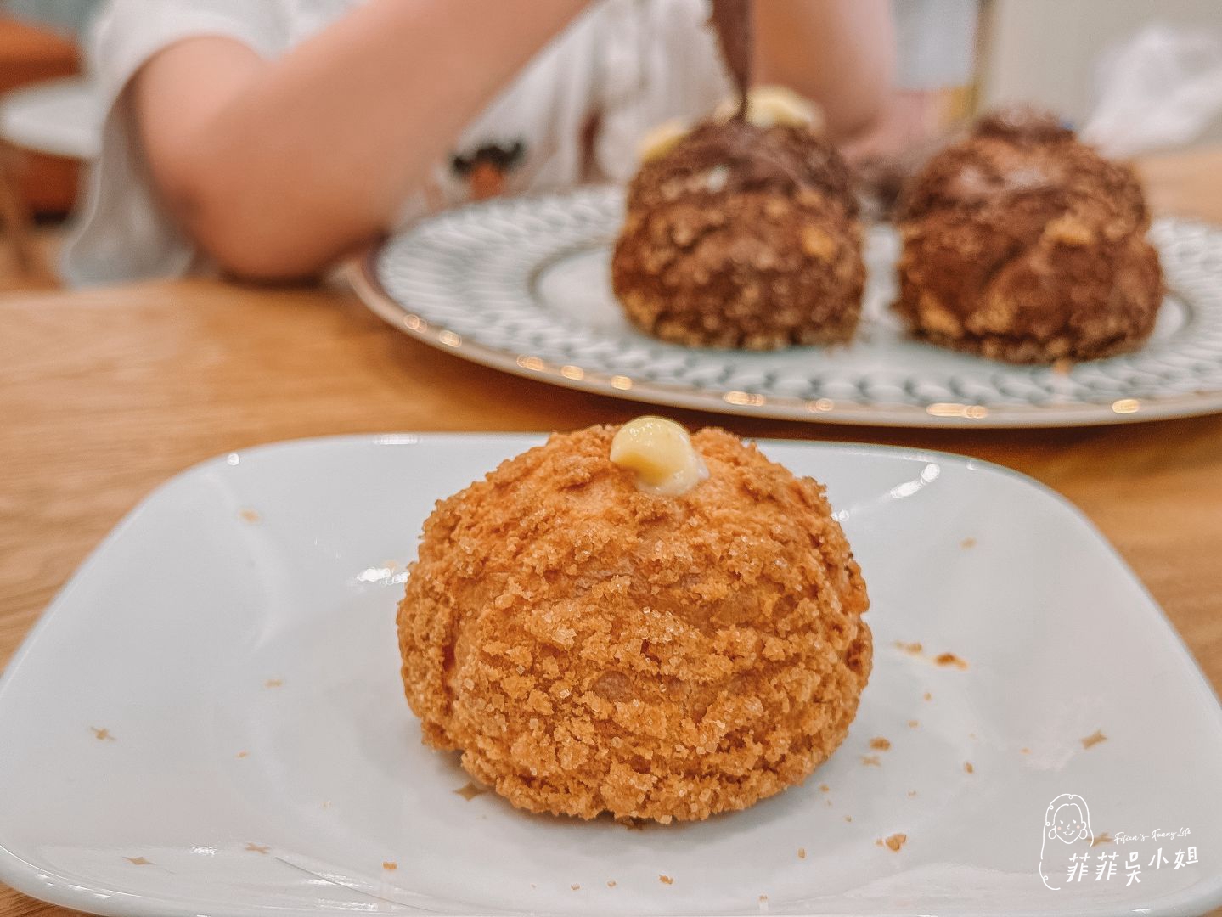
Q1. How wide is the dessert on plate located at column 637, row 627, for grasping purposes? Measure in cm.
A1. approximately 7.4 centimeters

Q2. To pick up the yellow custard cream located at column 659, row 456, how wide is it across? Measure in cm.
A2. approximately 1.6 centimeters

Q3. From end to end, how long is the cream filling dollop located at column 774, row 109? Measure in cm.
A3. approximately 3.4 centimeters

